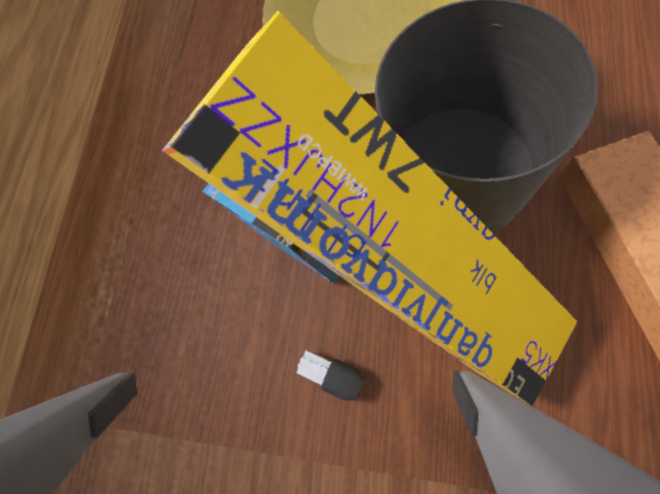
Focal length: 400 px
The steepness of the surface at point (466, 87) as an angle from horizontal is 89 degrees.
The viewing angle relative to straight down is 19 degrees.
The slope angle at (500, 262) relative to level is 45 degrees.
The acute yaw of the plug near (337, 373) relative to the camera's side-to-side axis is 24 degrees.
